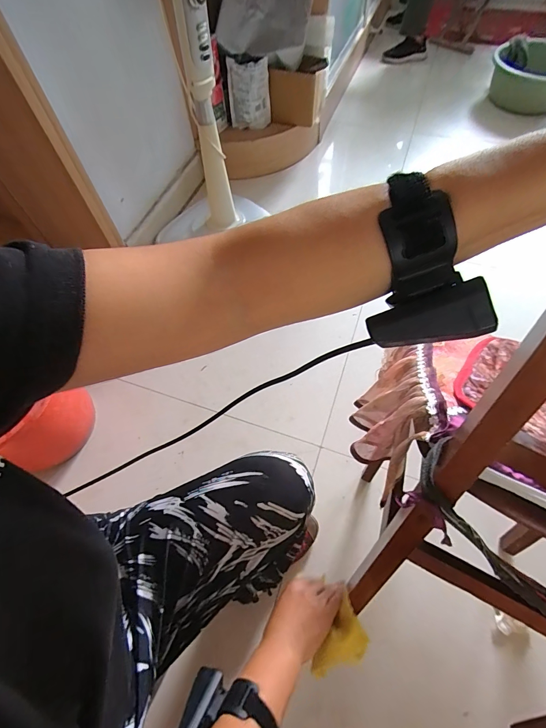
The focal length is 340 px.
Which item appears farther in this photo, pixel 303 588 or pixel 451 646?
pixel 451 646

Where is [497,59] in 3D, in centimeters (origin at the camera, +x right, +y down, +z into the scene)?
(101.2, -137.0, 151.7)

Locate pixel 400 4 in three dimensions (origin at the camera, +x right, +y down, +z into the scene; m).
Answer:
(0.669, -1.889, 1.772)

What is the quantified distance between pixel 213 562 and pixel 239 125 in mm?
1455

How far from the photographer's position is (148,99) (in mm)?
1122

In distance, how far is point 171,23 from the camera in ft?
2.92

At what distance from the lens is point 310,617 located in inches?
17.57

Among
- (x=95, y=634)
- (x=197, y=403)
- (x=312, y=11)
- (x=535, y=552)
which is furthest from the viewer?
(x=312, y=11)

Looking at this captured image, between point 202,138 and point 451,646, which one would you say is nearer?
point 451,646

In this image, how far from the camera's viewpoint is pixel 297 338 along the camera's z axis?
1017 mm

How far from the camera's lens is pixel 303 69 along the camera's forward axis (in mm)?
1208

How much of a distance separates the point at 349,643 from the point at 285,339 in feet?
2.34

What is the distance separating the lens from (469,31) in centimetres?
172.6

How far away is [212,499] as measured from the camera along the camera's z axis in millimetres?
437

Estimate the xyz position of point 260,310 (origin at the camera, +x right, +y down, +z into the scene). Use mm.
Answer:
(-8, -35, 221)

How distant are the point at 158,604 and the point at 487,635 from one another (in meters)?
0.68

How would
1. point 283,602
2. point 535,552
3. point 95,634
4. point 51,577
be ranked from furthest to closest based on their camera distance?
point 535,552, point 283,602, point 95,634, point 51,577

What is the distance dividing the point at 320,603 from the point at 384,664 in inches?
14.58

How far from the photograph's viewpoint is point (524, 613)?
0.35 metres

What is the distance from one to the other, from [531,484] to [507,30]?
2.56 meters

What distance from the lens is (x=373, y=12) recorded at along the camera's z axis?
177.2 centimetres

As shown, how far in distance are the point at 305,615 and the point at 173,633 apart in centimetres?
16.8

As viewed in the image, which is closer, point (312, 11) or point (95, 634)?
point (95, 634)
